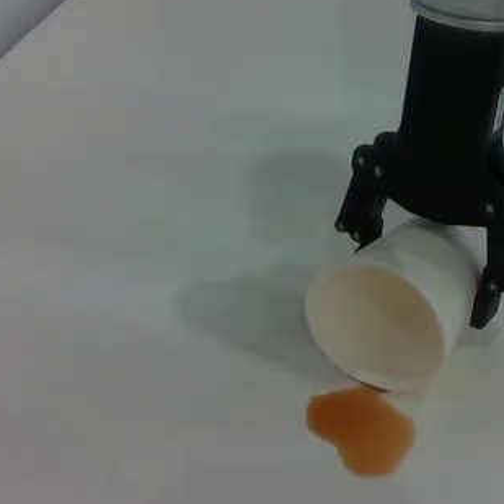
**Would you say the cup is wider than 7 inches?**
no

**What's the length of the vector from the cup at (384, 317) to the stain at (364, 433)?**
Straight line: 2.2 inches.

